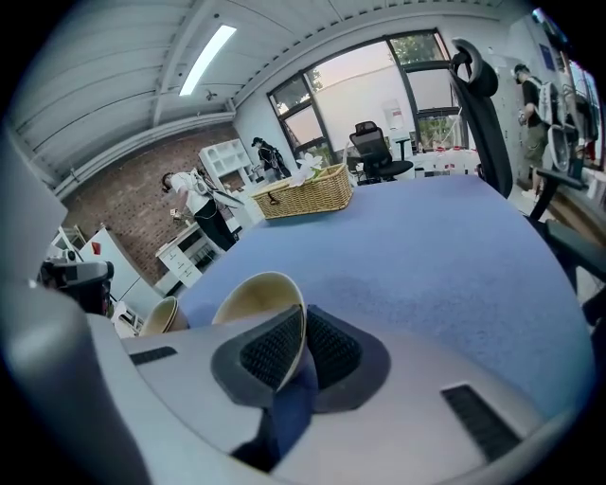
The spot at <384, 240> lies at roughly 214 mm from the camera.
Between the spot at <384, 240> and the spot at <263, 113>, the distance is 3828 mm.
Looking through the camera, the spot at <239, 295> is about 152 mm away.
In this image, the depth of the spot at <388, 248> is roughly 196 mm.
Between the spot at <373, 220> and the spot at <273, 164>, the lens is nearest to the spot at <373, 220>.
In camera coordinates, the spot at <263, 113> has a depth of 2563 mm.
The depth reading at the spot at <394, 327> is 113 mm.
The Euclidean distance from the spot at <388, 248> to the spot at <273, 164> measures 3128 mm.
